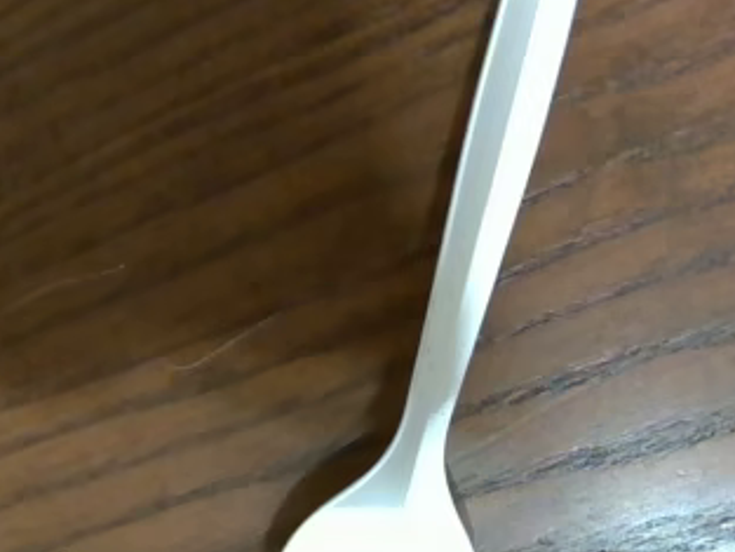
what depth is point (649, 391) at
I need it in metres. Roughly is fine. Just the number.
0.13

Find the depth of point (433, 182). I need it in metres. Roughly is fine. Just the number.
0.13

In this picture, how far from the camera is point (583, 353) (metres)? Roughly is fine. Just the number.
0.13

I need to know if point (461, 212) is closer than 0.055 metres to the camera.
No.

